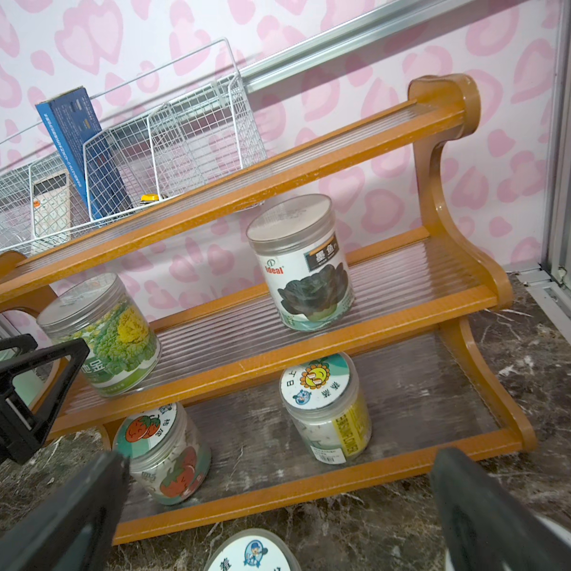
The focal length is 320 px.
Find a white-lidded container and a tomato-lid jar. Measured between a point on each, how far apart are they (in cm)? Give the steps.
White-lidded container: at (323, 399), depth ≈ 31.6 cm
Tomato-lid jar: at (159, 441), depth ≈ 34.7 cm
Difference across the image ≈ 18.2 cm
Depth difference = 34.7 − 31.6 = 3.1 cm
Straight-line distance = √(difference across the image² + depth difference²) = √(18.2² + 3.1²) = 18.5 cm
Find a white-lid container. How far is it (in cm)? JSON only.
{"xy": [254, 548], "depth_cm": 25.3}
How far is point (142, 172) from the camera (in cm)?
54.5
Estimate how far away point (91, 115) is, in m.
0.458
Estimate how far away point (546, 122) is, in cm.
44.0
